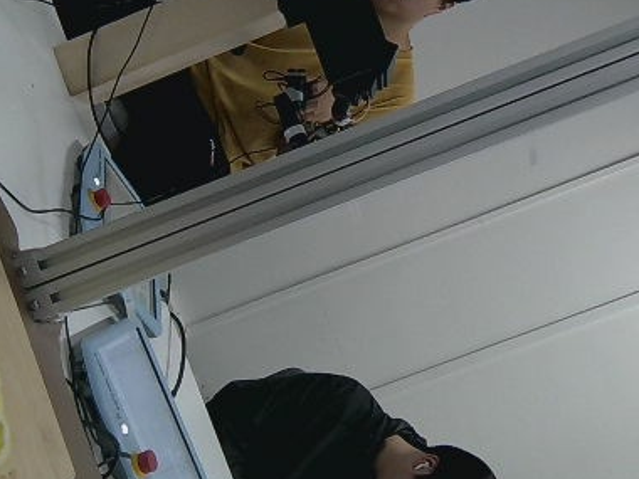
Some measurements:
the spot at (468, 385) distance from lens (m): 2.62
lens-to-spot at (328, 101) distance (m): 1.38
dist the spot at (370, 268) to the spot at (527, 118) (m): 1.96
